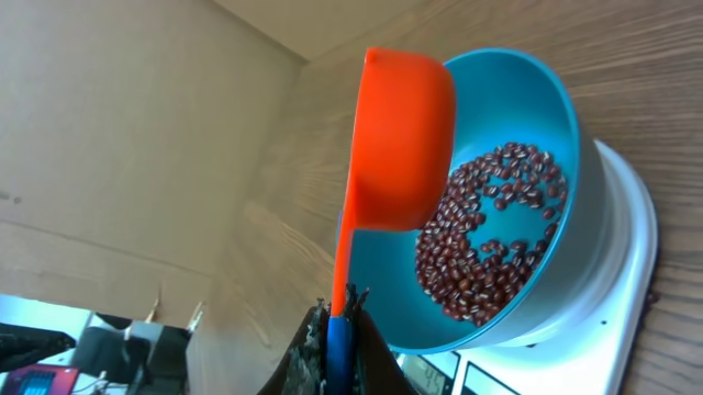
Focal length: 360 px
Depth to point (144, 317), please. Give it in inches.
About 35.2 inches.
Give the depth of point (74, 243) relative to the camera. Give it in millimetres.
About 806 millimetres.
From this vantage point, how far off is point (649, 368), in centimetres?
About 17.2 centimetres.
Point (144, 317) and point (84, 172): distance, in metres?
About 0.382 metres.
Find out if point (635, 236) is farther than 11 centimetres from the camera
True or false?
True.
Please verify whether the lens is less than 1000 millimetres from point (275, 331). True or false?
True.
